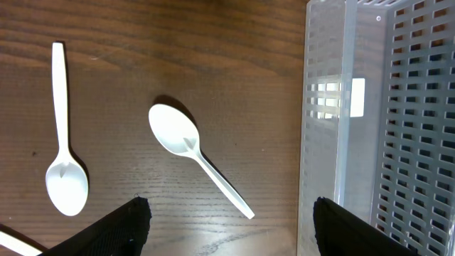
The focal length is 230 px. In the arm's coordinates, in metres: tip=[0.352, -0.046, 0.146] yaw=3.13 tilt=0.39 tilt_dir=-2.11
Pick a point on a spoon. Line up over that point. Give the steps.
Spoon: pixel (174, 129)
Where the gripper would land: (199, 142)
Gap right in the picture ≈ -0.024 m
Gap up in the picture ≈ 0.016 m
Picture right, in the arm's axes = (cos(yaw), sin(yaw)) = (cos(3.13), sin(3.13)) = (-1.000, 0.012)
Picture up, in the arm's axes = (-sin(yaw), cos(yaw)) = (-0.012, -1.000)
Move = gap right · picture right + gap up · picture up = -0.024 · (-1.000, 0.012) + 0.016 · (-0.012, -1.000) = (0.024, -0.016) m
New position = tip + move = (0.352, -0.046) + (0.024, -0.016) = (0.376, -0.062) m
Distance to move = √(0.024² + (-0.016)²) = 0.029 m
Lined up before moving (within 0.02 m)? 0.029 ≥ 0.02, so no
